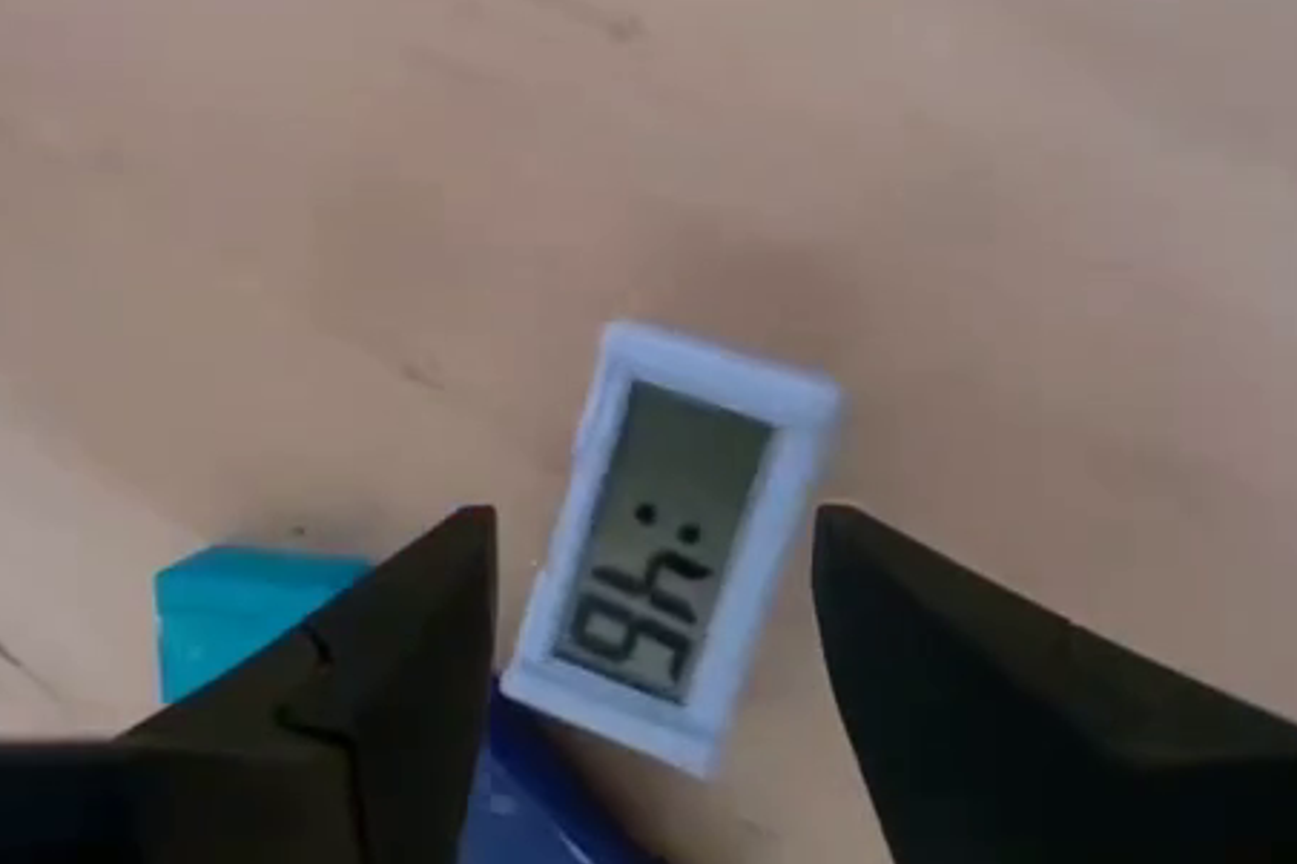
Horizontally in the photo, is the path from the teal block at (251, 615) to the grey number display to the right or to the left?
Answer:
Right
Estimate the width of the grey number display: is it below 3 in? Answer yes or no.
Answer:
Yes
